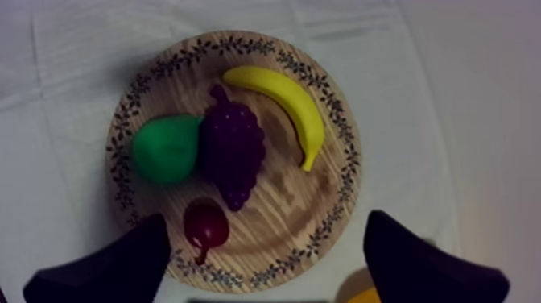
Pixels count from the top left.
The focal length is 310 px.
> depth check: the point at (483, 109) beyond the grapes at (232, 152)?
Yes.
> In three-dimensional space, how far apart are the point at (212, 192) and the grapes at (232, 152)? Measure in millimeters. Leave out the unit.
62
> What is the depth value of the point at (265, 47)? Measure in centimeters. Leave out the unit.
35.9
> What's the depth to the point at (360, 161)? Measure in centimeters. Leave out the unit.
39.6
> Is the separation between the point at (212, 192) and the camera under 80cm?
Yes.
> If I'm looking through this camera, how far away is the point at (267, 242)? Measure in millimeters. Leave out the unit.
355
